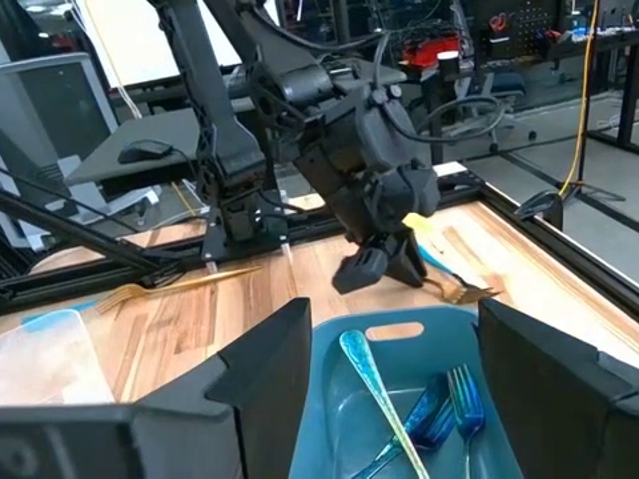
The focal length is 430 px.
Give me the depth of the point at (602, 236). Use inches.
76.1 inches
Is the point at (41, 334) or is the point at (630, 21) the farther one from the camera?
the point at (630, 21)
How far into the scene is the point at (286, 286), counting from the camera? Use inches.
21.7 inches
From this vantage point, how far off is the point at (45, 137)? Use inches.
68.3 inches
How far into the scene is the point at (630, 296), counting from the camera? Use inches.
15.5 inches
